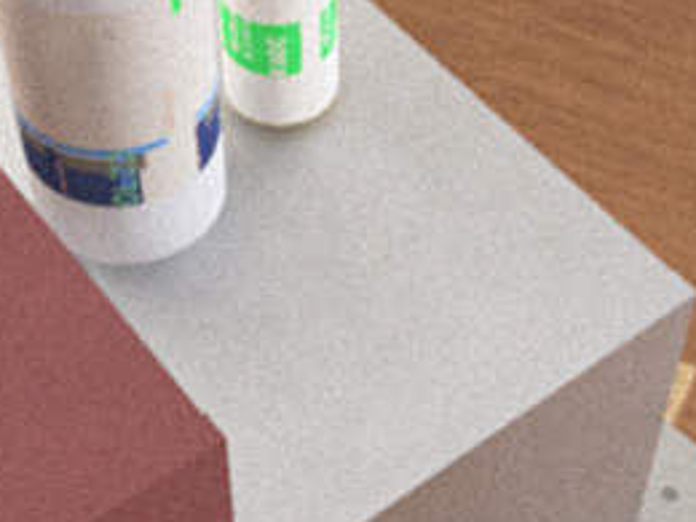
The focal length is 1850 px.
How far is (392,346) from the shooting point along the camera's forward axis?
31.19 inches

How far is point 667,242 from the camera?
221.5cm

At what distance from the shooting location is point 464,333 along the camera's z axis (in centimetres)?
79.6

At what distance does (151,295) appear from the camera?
80.8cm

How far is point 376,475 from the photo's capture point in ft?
2.470
